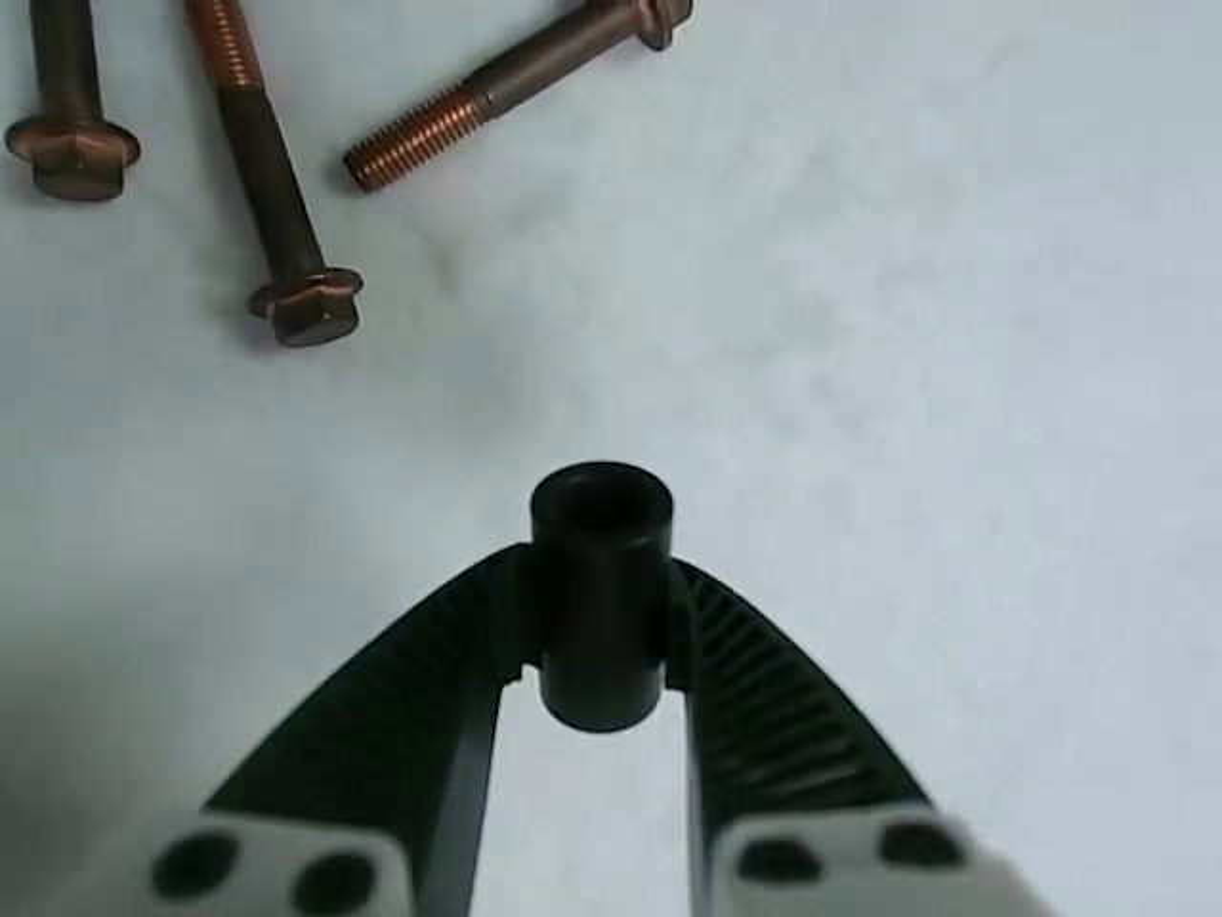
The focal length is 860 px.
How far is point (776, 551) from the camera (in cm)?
18.7
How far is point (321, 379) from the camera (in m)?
0.170
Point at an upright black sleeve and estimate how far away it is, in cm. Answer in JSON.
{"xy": [602, 545], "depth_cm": 11.3}
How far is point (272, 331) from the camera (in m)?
0.169
